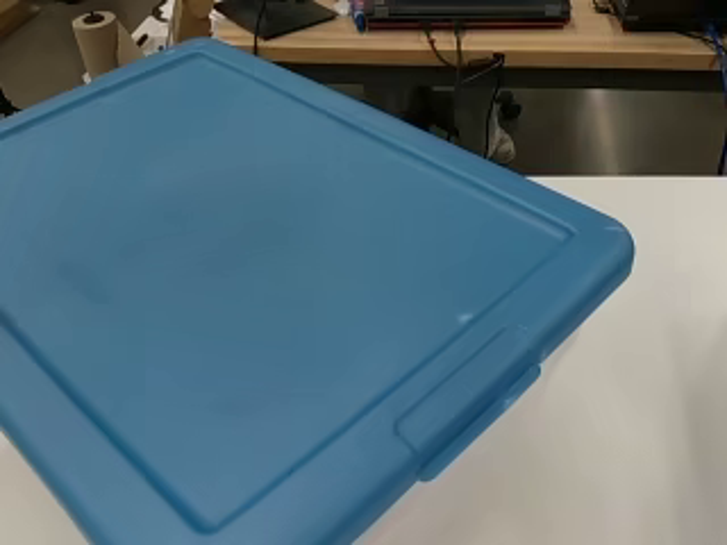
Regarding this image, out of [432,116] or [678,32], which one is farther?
[432,116]

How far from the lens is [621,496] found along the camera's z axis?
1.609ft

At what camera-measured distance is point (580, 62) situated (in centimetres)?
116.6

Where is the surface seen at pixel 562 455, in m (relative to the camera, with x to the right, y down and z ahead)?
(0.145, 0.136, 0.514)

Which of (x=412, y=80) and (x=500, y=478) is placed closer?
(x=500, y=478)

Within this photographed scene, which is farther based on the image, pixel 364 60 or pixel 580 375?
pixel 364 60

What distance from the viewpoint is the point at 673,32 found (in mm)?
1180

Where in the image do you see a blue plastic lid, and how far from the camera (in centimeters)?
(251, 282), 36.6 centimeters

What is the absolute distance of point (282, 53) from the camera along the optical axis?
1.235m

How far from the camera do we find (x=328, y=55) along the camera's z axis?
122.5 cm

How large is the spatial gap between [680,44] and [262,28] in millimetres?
721

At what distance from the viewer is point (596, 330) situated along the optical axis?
23.41 inches

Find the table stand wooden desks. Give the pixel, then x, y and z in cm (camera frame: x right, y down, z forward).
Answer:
(455, 39), at (15.4, -40.5, 120.4)

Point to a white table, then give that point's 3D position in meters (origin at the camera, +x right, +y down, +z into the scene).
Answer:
[634, 384], at (0.214, 0.090, 0.555)

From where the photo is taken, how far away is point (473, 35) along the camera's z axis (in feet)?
3.981

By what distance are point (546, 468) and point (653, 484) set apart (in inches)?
2.91

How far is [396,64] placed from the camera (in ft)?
4.004

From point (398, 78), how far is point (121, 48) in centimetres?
58.9

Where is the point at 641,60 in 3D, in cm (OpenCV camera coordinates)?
(45.3, -35.1, 114.7)

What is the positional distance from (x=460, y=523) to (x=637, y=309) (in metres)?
0.258
